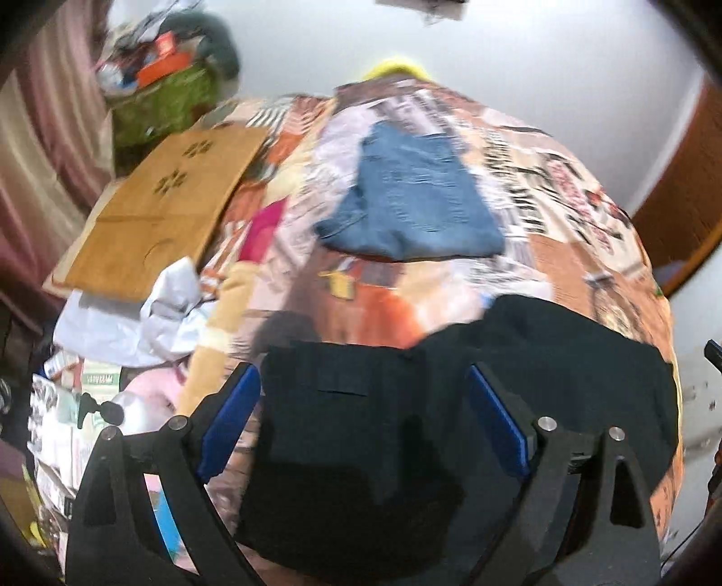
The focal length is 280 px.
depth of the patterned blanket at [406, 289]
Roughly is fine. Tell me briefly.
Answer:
13 inches.
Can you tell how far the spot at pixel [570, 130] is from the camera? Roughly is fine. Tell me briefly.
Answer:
45 inches, roughly.
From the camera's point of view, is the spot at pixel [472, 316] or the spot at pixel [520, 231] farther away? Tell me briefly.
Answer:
Probably the spot at pixel [520, 231].
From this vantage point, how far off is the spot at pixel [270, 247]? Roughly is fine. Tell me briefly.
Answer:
Somewhere near 11 inches.
